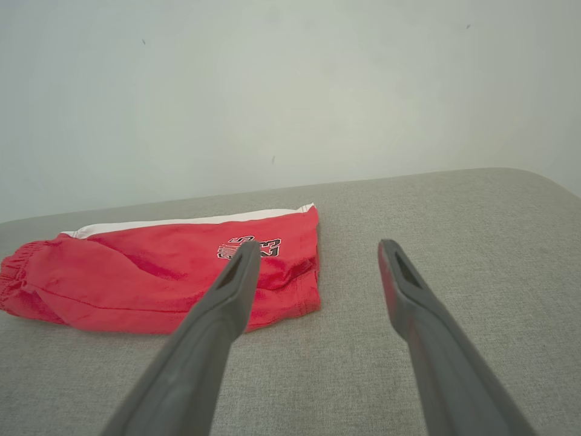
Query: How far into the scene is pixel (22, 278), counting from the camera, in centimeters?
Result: Estimated at 28.6 cm.
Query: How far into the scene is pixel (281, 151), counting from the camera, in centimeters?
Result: Estimated at 60.0 cm.
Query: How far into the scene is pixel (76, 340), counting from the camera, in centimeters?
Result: Estimated at 26.3 cm.
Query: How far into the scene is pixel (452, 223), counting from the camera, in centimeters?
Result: Estimated at 30.7 cm.
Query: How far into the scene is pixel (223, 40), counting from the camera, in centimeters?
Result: Estimated at 51.6 cm.
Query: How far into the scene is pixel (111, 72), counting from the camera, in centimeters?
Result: Estimated at 57.1 cm.
